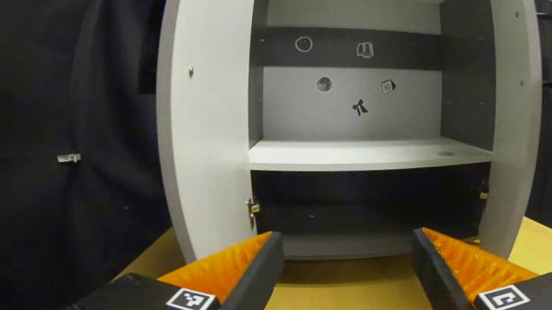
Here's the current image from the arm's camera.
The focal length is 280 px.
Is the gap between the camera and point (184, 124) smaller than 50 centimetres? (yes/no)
Yes
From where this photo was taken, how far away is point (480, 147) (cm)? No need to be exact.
It's roughly 49 centimetres from the lens.
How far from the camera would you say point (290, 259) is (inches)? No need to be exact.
I'd say 19 inches.
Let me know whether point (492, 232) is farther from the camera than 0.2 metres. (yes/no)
Yes
